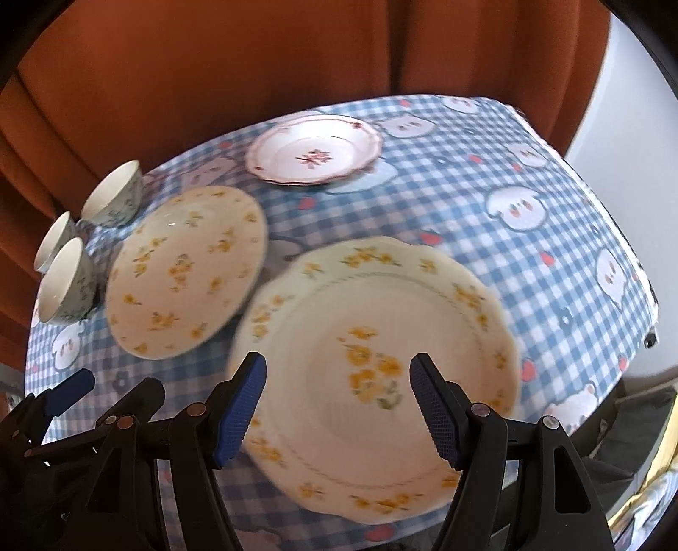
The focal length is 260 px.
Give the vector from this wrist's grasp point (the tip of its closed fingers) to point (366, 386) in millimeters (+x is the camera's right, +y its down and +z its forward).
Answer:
(21, 35, 58)

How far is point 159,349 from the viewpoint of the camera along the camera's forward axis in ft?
0.600

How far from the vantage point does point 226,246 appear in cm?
25.1

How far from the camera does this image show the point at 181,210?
26.6 centimetres

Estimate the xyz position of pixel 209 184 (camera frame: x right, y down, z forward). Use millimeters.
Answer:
(-188, -157, 329)

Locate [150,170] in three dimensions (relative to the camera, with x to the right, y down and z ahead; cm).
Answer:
(-37.3, -24.1, 38.3)

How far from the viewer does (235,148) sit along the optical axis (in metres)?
0.371

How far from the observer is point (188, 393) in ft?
0.652

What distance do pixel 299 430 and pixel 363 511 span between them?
75 millimetres

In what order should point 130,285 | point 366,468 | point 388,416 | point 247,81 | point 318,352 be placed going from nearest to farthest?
point 366,468 < point 388,416 < point 318,352 < point 130,285 < point 247,81

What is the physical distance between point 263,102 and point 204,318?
1.299 ft

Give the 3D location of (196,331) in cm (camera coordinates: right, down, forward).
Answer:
(-11.4, 3.3, 18.9)

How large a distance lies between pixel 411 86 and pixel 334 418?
1.887ft

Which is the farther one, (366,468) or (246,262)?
(246,262)

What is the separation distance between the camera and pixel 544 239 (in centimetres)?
24.8

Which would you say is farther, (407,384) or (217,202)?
(217,202)

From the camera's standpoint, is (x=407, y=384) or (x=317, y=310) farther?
(x=317, y=310)

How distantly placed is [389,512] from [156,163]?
24.03 inches

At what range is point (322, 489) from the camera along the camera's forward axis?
0.448 feet

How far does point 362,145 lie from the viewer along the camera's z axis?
309mm

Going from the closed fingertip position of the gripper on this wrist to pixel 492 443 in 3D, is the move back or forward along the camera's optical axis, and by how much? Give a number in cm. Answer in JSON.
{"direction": "back", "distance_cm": 7.4}

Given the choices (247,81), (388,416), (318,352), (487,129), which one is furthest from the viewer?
(487,129)

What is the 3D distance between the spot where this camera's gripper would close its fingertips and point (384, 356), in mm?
76

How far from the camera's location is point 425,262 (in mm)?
205

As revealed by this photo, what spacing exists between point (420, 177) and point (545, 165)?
0.284 metres

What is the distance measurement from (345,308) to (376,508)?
0.507ft

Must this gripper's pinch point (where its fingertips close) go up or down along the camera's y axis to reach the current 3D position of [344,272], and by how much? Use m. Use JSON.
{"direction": "up", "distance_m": 0.052}
